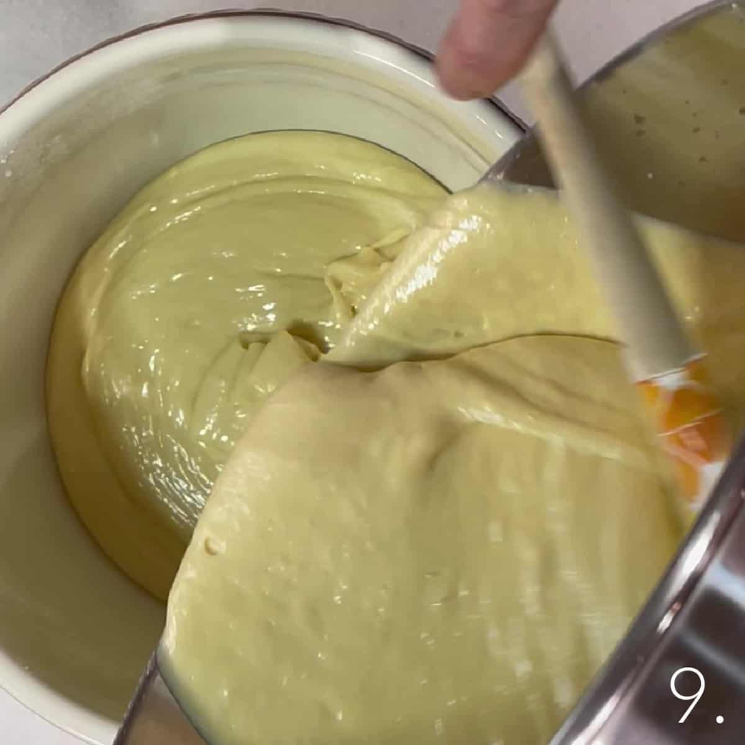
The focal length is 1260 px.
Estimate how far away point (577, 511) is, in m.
0.473
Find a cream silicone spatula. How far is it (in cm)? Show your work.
Position in the image: (630, 285)
Endpoints: (537, 51), (708, 490)
Span in the image = √((708 - 537)² + (490 - 51)²) = 471 px
Real span ≈ 15.0 cm
Depth = focal length · real span / span in the image = 1260 · 15.0 / 471 = 40.1 cm
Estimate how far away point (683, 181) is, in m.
0.470
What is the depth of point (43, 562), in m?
0.598
